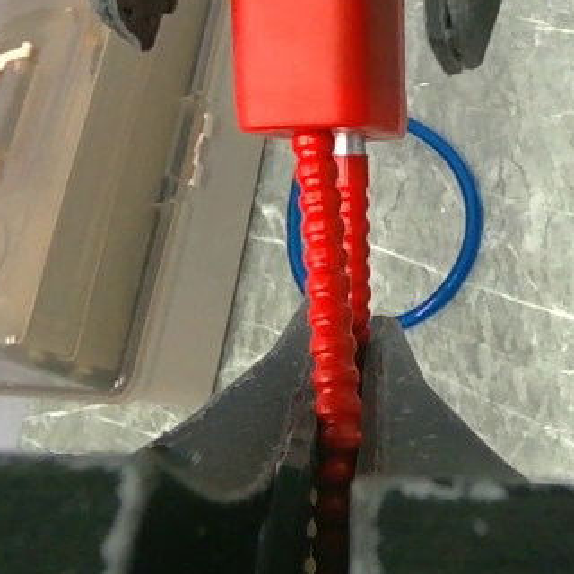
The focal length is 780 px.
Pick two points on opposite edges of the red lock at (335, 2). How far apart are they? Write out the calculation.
Physical span ~ 2.2 cm
Edge pixels: (232, 5), (402, 1)
Span in pixels = sqrt((402 - 232)**2 + (5 - 1)**2) = 170 px
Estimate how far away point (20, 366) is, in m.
0.55
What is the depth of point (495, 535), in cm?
3.2
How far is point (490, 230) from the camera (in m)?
0.61
